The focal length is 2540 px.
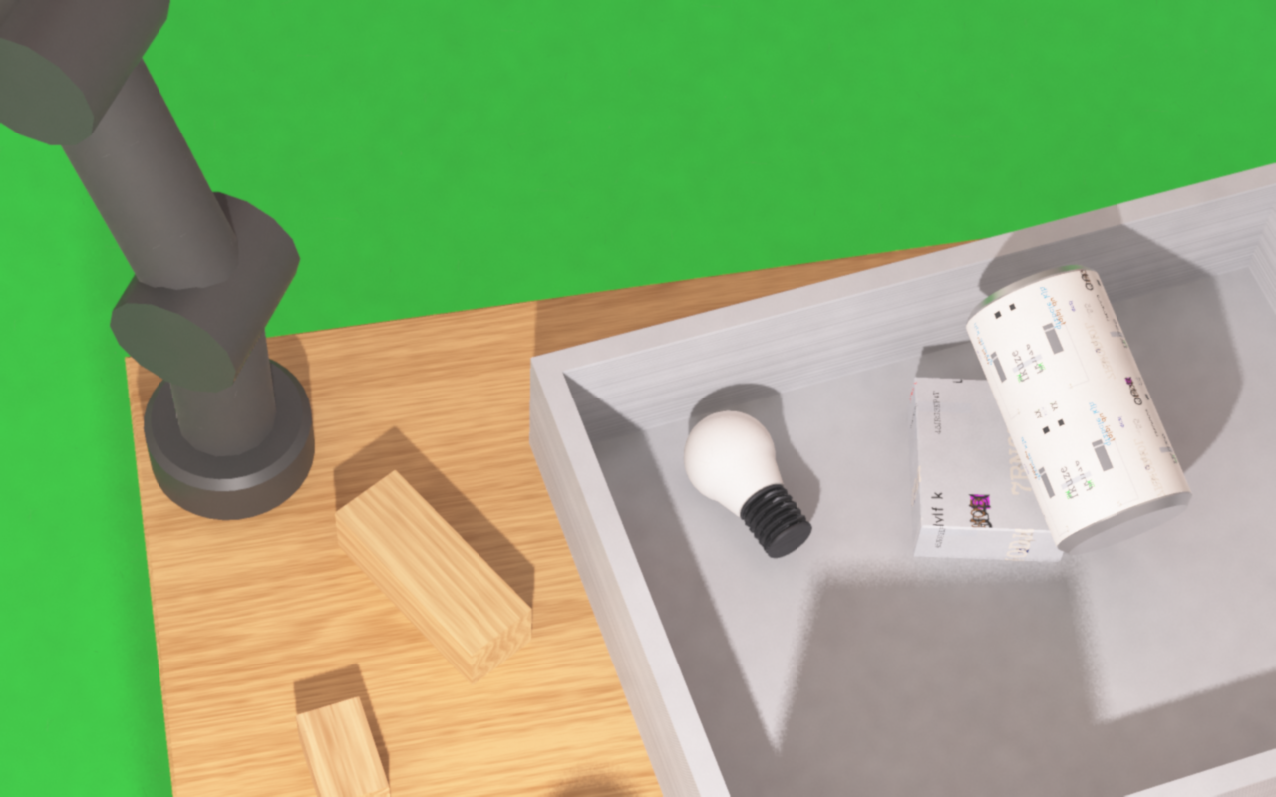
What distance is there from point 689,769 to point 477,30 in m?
1.53

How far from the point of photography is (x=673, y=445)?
1246 mm

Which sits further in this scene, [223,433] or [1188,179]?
[1188,179]

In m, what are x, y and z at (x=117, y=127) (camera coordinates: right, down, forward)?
(-0.208, -0.108, 1.015)

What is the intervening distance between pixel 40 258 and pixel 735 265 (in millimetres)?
638

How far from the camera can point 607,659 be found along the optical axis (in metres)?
1.18

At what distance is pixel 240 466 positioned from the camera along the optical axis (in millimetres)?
1191

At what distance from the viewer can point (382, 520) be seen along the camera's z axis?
3.882 feet

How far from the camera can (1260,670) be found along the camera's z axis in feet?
3.91

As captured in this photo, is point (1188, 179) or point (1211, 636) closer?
point (1211, 636)

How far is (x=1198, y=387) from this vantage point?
1279 millimetres

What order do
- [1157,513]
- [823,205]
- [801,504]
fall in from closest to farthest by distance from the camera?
[1157,513], [801,504], [823,205]

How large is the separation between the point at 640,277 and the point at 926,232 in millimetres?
276

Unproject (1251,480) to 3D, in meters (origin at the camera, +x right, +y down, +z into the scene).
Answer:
(0.302, 0.040, 1.250)

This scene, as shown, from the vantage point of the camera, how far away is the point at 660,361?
3.944 feet

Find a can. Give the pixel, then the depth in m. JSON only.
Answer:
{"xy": [1078, 409], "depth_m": 1.150}

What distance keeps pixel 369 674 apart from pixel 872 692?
233mm

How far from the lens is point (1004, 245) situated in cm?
123.2

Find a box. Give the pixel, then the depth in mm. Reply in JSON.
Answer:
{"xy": [969, 477], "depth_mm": 1209}
